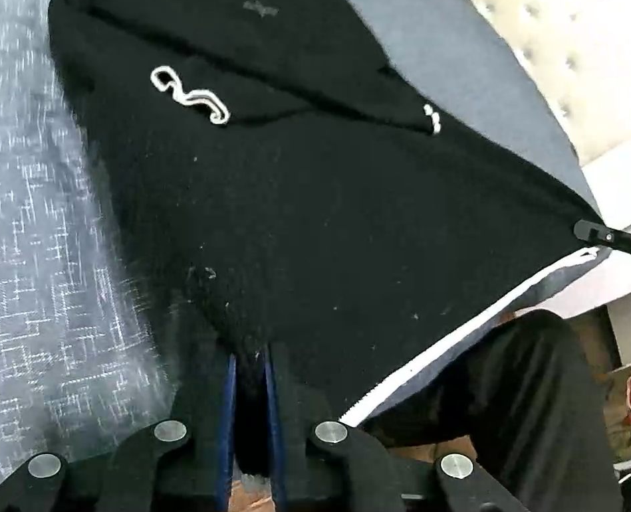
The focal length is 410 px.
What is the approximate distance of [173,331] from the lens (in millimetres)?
234

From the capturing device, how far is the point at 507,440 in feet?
1.204

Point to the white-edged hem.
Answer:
(465, 328)

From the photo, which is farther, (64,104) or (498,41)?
(498,41)

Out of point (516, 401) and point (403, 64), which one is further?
point (403, 64)

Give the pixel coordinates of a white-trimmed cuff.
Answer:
[190, 97]

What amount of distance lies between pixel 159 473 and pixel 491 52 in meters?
1.113

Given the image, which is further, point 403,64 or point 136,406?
point 403,64

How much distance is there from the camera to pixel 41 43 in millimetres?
248

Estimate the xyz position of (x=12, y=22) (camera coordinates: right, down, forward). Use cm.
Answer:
(-24.5, -19.9, 23.3)

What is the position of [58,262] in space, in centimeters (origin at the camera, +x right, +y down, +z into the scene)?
(-14.7, 0.5, 20.5)

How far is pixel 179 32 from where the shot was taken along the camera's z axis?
0.281 metres

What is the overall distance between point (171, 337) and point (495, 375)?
0.360m

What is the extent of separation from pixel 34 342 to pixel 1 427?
5.2cm

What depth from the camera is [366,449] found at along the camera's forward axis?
0.267ft

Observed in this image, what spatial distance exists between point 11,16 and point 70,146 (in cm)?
15.6

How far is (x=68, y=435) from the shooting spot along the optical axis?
173mm

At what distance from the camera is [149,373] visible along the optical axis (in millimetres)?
215

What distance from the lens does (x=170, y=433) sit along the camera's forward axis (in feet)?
0.265
